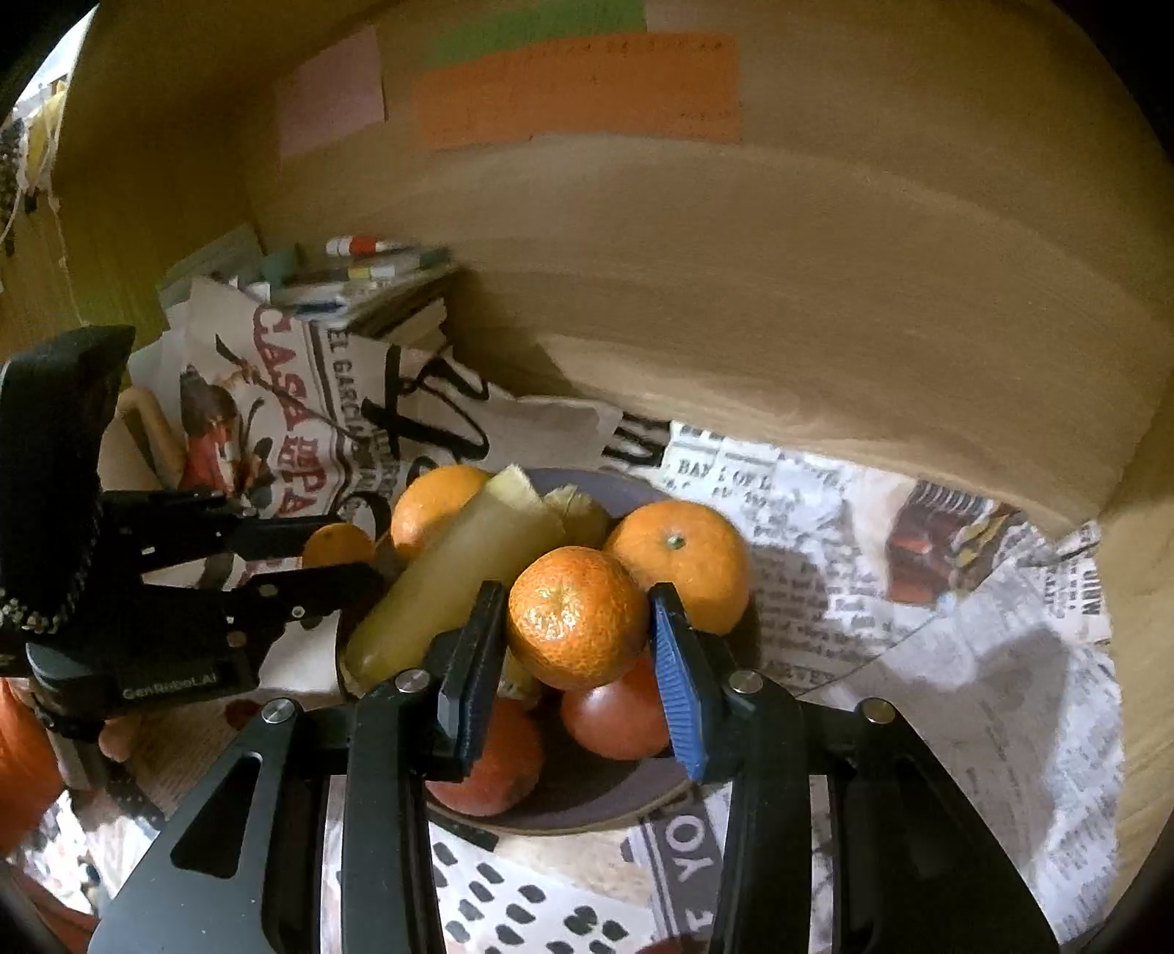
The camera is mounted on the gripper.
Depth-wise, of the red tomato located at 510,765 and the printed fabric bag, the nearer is the red tomato.
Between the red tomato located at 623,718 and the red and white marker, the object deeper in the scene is the red and white marker.
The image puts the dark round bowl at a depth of 14.1 cm.
